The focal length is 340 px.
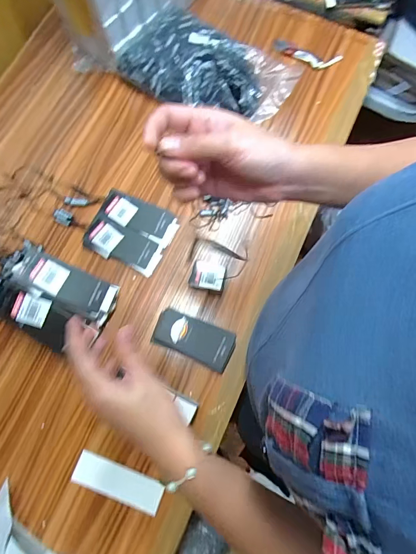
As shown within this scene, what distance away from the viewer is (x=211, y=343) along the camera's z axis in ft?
1.597

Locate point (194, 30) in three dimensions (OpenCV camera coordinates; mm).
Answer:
(-23, -416, 569)

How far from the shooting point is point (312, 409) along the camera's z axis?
0.194m

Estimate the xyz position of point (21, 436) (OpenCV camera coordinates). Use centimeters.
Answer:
(-25.7, 22.0, 46.5)

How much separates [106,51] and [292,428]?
0.658m

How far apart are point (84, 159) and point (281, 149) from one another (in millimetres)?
417

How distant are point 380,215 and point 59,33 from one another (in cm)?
66.7

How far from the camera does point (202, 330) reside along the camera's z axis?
49.3cm

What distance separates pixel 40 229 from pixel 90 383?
347 mm

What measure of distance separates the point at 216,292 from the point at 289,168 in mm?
275

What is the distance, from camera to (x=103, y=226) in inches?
20.79

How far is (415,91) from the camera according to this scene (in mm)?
1124

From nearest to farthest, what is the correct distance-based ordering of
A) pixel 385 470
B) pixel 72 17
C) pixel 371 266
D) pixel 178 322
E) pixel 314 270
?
pixel 385 470 → pixel 371 266 → pixel 314 270 → pixel 178 322 → pixel 72 17

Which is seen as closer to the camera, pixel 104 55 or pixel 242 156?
pixel 242 156

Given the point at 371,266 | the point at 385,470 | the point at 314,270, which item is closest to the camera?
the point at 385,470

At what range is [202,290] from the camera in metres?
0.514

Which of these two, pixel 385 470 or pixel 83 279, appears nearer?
pixel 385 470

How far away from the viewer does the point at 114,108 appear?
1.934ft

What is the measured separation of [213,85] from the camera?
574mm

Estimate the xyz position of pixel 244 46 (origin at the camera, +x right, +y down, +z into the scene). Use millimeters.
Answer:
(61, -389, 569)

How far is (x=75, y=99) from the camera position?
0.592 metres

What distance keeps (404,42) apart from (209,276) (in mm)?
1043

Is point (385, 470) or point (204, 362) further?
point (204, 362)
